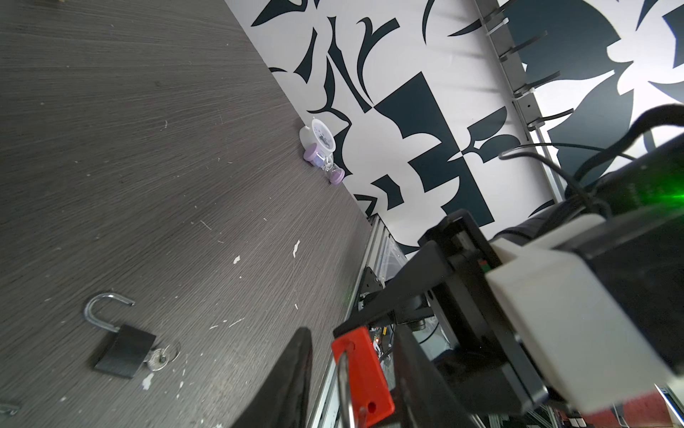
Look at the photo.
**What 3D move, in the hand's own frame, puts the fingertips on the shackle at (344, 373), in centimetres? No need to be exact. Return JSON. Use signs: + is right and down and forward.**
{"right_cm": 0, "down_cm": 4, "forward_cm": 1}

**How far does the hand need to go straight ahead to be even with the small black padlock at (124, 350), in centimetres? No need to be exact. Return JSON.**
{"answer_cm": 7}

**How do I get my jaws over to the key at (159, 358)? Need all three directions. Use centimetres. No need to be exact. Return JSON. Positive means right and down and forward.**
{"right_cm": -17, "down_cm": 13, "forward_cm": 8}

